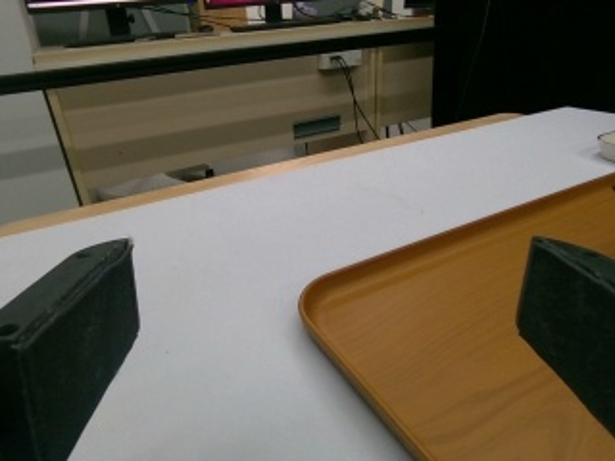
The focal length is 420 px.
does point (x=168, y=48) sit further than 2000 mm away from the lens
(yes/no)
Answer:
No
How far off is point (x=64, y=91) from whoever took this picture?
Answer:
~1174 mm
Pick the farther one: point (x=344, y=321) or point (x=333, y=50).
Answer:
Point (x=333, y=50)
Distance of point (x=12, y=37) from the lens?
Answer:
~1033 mm
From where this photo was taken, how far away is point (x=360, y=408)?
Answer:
~187 mm
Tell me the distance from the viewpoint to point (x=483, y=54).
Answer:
~1370 mm
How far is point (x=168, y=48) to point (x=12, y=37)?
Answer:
~396 mm
